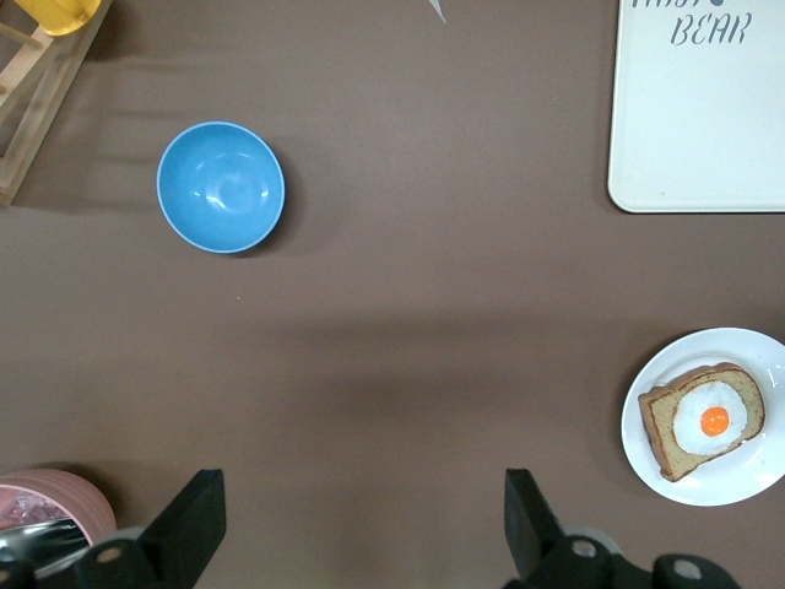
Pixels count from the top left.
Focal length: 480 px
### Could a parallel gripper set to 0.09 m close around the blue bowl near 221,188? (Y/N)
N

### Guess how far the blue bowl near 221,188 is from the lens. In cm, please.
53.8 cm

